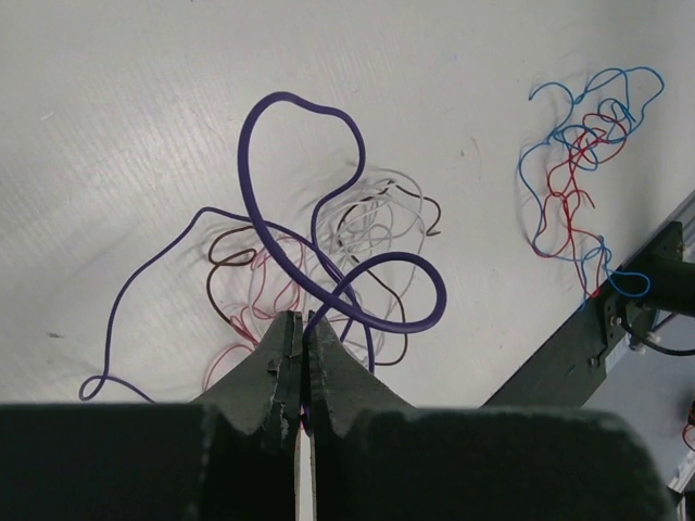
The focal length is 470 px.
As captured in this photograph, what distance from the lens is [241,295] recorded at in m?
0.281

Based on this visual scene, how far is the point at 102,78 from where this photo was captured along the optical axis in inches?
8.47

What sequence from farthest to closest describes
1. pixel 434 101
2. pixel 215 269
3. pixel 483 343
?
1. pixel 483 343
2. pixel 434 101
3. pixel 215 269

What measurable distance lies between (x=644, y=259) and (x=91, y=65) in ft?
2.039

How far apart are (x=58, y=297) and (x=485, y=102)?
329 millimetres

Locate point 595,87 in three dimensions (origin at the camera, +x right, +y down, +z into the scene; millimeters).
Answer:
(237, -166, 469)

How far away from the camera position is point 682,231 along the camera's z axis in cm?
65.8

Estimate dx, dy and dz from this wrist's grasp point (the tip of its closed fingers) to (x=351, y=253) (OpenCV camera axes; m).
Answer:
(0.015, -0.025, 0.176)

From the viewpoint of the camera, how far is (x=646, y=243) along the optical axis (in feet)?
1.984

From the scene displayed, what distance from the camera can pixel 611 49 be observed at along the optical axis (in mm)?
474

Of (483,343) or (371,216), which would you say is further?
(483,343)

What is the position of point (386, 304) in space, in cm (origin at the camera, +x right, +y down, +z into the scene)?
(2.8, 3.3, 35.4)

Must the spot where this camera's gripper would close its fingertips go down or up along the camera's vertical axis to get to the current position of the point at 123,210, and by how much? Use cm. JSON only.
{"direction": "up", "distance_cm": 4.6}

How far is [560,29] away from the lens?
420 millimetres

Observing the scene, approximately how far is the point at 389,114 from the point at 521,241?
0.639ft

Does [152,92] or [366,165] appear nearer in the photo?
[152,92]

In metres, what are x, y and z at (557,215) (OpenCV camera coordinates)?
(0.202, -0.044, 0.471)

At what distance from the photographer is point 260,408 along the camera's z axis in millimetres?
73

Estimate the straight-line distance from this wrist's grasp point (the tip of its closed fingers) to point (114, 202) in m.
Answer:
0.140

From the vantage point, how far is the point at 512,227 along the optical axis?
43.0 cm

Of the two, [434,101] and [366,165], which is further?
[434,101]

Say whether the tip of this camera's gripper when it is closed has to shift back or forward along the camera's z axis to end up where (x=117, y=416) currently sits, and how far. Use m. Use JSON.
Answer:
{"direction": "back", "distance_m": 0.117}

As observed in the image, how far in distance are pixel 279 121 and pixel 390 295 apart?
0.501 ft

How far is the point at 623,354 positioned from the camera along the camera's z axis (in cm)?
63.1

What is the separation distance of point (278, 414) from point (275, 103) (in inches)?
9.22

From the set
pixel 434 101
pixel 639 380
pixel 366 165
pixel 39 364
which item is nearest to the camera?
pixel 39 364

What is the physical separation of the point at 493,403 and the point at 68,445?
1.581 feet
